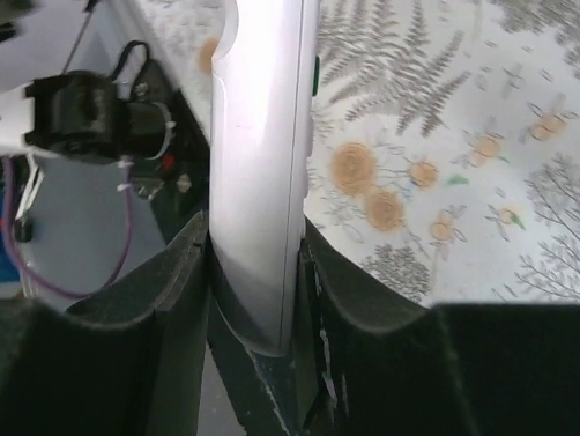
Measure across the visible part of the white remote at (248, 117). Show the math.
True size ≈ 2.2 cm
Edges: (212, 117), (310, 118)
Apparent size = √((310 − 212)² + (118 − 117)²) = 98 px
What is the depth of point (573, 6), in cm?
24.8
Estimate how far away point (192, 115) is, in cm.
49.6
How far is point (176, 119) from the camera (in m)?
0.507
